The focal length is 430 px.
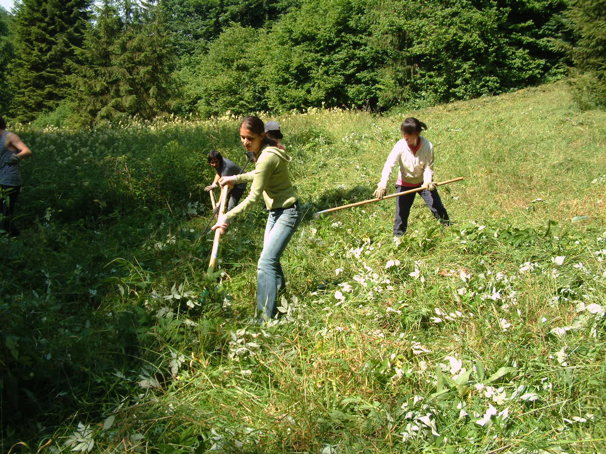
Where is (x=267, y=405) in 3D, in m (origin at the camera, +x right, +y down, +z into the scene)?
(-0.22, 1.11, 2.67)

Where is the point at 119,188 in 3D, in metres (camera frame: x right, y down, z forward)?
(-2.72, -0.57, 6.38)

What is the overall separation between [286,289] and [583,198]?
4354 mm

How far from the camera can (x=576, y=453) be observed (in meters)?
2.18

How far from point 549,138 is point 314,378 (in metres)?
8.29

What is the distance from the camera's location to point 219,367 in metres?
2.98

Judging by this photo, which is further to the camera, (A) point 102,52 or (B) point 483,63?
(A) point 102,52

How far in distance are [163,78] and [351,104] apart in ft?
32.7

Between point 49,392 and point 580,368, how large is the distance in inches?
131

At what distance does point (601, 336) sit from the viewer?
2.87 meters

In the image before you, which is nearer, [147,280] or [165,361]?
[165,361]

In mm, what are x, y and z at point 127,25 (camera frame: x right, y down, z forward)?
(-9440, -10838, 23109)

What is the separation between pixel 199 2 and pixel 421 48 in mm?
29407

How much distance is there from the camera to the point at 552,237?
4.13 metres

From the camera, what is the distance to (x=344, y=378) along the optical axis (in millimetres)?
2799

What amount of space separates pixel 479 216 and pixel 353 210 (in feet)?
5.64

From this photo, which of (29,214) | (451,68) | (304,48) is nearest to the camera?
(29,214)

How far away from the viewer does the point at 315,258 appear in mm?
4699

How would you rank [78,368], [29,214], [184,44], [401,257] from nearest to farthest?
[78,368], [401,257], [29,214], [184,44]

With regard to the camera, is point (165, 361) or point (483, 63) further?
point (483, 63)

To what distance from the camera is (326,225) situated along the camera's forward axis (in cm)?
555

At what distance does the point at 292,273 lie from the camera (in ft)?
14.6

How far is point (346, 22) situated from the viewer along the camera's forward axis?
20656mm
